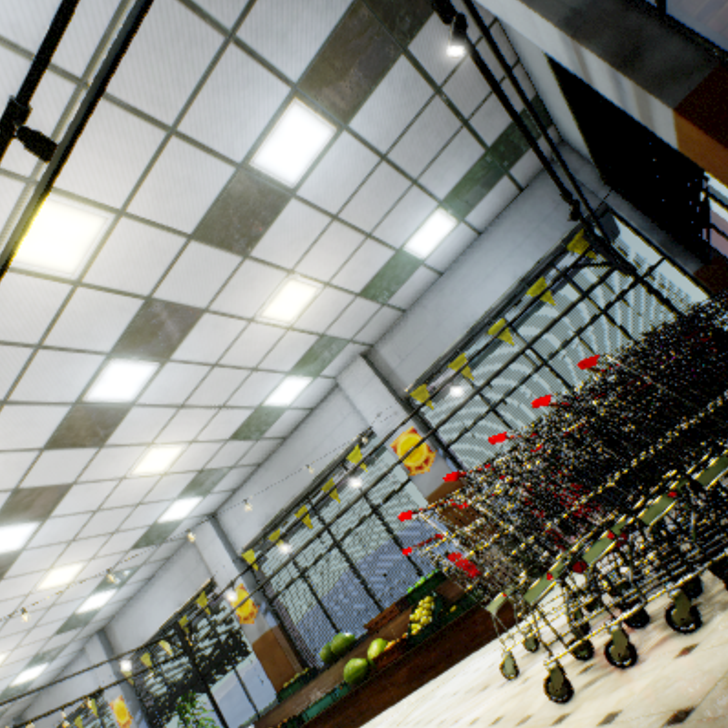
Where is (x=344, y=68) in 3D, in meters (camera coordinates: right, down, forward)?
(-0.22, -2.79, 5.79)

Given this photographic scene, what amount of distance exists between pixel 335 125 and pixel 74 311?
10.9 feet

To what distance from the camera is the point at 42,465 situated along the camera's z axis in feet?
24.4

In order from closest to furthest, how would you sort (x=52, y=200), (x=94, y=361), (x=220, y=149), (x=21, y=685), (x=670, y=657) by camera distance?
1. (x=670, y=657)
2. (x=52, y=200)
3. (x=220, y=149)
4. (x=94, y=361)
5. (x=21, y=685)

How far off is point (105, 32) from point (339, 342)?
251 inches

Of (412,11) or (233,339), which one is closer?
(412,11)

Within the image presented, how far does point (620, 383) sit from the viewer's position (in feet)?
10.2

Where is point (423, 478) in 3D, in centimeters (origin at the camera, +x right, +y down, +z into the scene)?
(96, 198, 1007)

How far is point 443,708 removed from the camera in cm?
497

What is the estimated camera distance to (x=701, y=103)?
3960 mm

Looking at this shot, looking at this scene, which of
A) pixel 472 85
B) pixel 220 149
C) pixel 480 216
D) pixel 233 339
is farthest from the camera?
pixel 480 216

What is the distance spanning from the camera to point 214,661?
477 inches

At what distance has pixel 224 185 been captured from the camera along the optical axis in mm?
5887

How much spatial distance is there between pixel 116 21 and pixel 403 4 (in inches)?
107

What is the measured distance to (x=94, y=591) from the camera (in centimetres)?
1189

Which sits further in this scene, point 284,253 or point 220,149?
point 284,253

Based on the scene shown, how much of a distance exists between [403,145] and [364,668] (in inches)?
291

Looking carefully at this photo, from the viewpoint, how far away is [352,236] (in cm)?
794

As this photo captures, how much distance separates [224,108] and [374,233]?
129 inches

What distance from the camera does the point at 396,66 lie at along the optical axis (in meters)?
6.19

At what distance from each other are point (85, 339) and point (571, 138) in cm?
714

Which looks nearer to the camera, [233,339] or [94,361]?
[94,361]

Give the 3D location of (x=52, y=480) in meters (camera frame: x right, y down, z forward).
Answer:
(-4.46, 1.66, 7.82)
